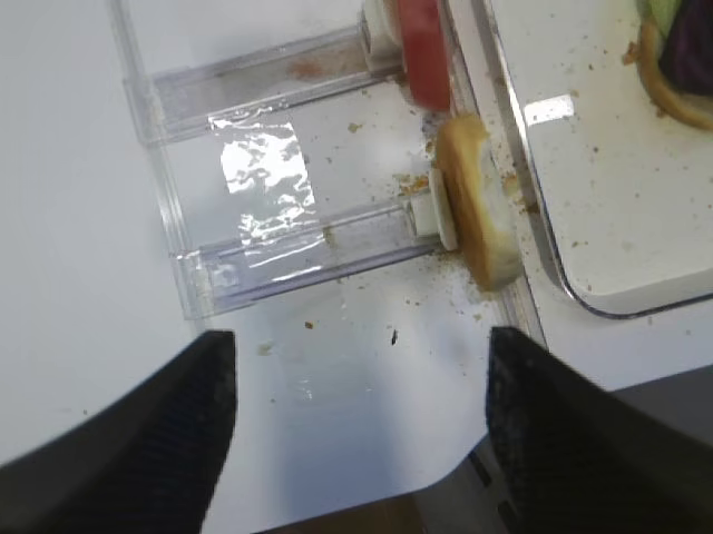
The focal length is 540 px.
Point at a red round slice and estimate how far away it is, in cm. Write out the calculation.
Pixel: (421, 36)
Edge pixels: (405, 57), (445, 52)
Size in pixels = sqrt((445 - 405)**2 + (57 - 52)**2) = 40 px
Physical size ~ 1.8 cm
Depth = focal length * physical size / size in pixels = 540 * 1.8 / 40 = 24.3 cm
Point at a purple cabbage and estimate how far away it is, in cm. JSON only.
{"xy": [686, 60], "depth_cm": 26.5}
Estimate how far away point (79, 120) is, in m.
0.312
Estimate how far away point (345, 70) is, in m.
0.309
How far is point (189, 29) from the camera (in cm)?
31.2
